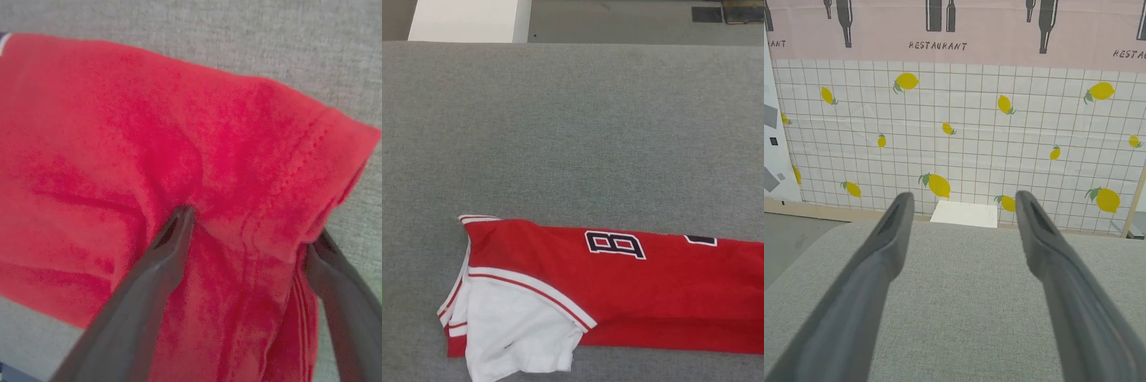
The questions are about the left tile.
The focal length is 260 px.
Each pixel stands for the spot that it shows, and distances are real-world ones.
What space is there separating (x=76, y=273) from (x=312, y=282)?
0.107 metres

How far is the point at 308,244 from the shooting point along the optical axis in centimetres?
8.3

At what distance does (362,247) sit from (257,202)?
4.0 cm

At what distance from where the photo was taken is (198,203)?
0.332 ft

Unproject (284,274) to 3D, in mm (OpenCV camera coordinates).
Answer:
(34, 31, 91)

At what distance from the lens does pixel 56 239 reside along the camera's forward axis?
0.129 m

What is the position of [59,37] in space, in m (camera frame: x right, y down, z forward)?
(-0.054, -0.064, 0.116)

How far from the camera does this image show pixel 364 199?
3.14 inches

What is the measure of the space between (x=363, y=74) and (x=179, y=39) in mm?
65

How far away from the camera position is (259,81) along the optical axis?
8.5 centimetres

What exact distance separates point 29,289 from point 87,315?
0.037 m

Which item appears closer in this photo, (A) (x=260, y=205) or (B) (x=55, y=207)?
(A) (x=260, y=205)

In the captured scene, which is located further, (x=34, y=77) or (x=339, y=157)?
(x=34, y=77)

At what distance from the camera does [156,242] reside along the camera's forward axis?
88 millimetres

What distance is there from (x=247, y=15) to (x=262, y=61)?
0.66 inches

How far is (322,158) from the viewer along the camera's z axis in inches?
3.02

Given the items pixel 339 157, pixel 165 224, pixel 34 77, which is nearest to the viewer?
pixel 339 157

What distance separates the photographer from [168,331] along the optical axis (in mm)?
114

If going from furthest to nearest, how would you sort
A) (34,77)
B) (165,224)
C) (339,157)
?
(34,77) → (165,224) → (339,157)

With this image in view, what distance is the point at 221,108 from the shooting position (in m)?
0.092

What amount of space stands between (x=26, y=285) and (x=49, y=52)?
11.3 cm

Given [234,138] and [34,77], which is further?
[34,77]

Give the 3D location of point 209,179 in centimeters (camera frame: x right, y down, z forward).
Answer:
(0.7, -0.4, 9.7)
